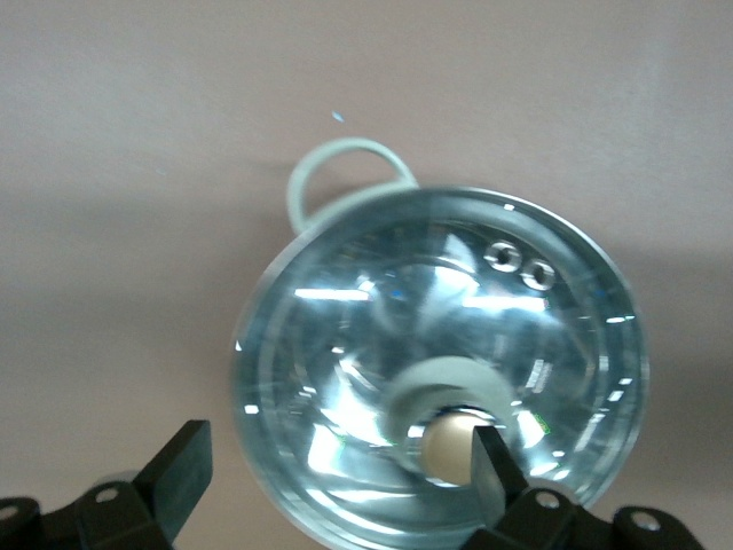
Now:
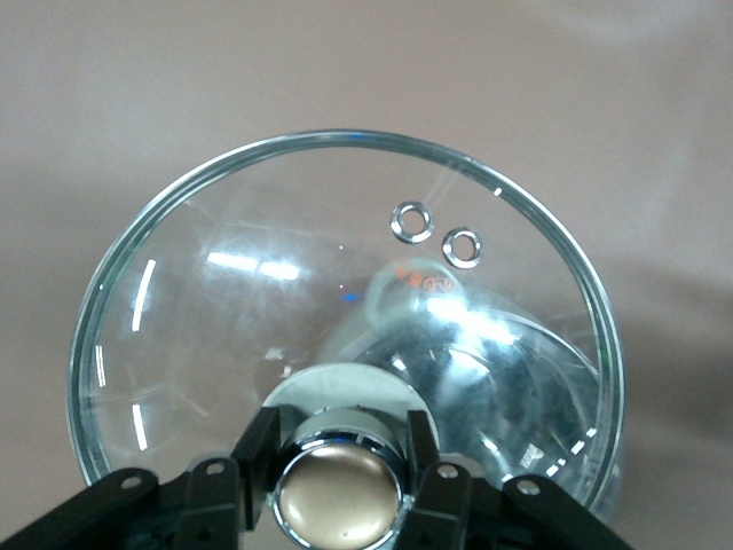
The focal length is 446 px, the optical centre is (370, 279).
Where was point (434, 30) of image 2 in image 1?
out of view
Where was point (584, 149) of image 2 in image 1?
out of view
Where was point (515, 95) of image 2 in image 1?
out of view
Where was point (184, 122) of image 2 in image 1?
[52, 36]
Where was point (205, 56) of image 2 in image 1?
out of view
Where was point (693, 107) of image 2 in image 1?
out of view
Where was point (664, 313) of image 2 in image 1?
[679, 180]
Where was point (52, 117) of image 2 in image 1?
out of view
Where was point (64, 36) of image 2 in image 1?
out of view
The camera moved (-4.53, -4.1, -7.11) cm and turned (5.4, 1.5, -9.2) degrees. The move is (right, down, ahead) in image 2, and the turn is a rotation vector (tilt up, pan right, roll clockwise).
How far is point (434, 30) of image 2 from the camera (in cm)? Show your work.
Match in image 1: out of view, so can't triangulate
Depth by eye ~ 41.4 cm
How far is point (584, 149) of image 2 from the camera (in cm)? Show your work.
Match in image 1: out of view, so can't triangulate
Depth by eye ~ 43.1 cm
